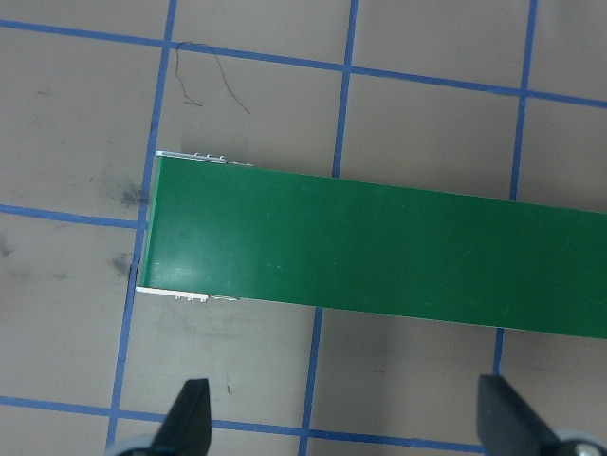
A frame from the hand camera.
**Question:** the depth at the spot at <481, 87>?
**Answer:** I'd estimate 59.7 centimeters.

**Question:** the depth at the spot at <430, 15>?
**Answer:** I'd estimate 59.9 centimeters.

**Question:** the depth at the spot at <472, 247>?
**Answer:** I'd estimate 51.1 centimeters.

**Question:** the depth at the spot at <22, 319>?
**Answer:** I'd estimate 55.2 centimeters.

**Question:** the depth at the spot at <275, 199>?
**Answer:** I'd estimate 50.4 centimeters.

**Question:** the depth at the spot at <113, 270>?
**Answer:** I'd estimate 56.1 centimeters.

